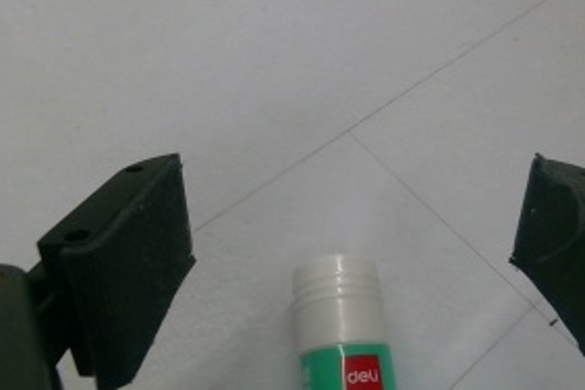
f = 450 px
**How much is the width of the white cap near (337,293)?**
24 millimeters

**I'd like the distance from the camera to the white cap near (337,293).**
119 millimeters

